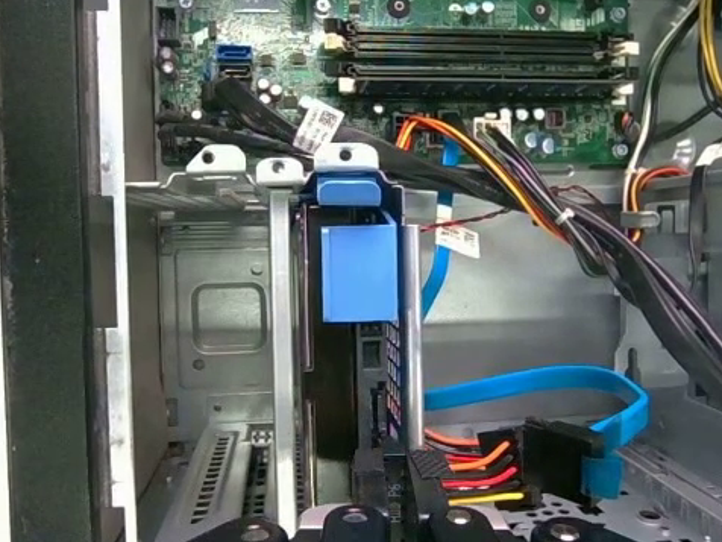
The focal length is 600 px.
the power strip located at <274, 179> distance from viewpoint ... Power strip not found
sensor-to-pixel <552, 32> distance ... 305 millimeters
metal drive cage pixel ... <217, 331>
